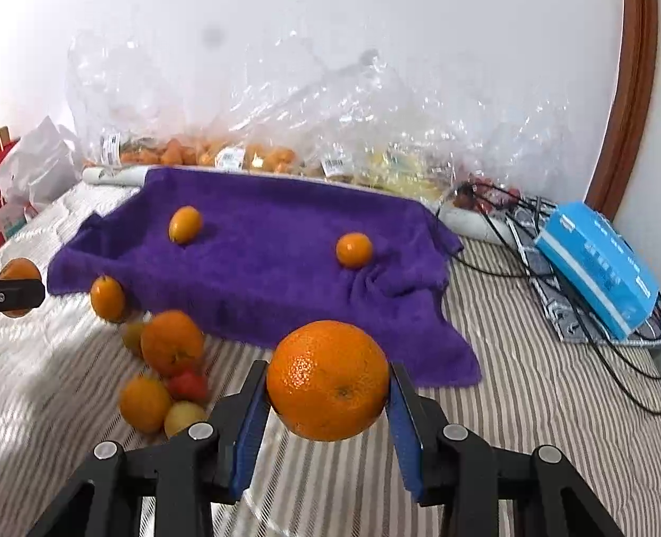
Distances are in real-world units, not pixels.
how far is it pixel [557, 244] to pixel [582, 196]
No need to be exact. ~337 mm
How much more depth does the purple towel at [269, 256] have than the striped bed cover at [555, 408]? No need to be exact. ~114 mm
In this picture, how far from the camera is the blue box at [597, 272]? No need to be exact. ~252 mm
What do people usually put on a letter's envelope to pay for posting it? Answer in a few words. A postage stamp
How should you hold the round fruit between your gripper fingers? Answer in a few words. Gently but firmly, without squeezing hard
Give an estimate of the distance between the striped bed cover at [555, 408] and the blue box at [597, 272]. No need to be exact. ~156 mm
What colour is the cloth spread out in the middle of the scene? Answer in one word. Purple
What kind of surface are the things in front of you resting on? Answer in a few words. A striped fabric cover
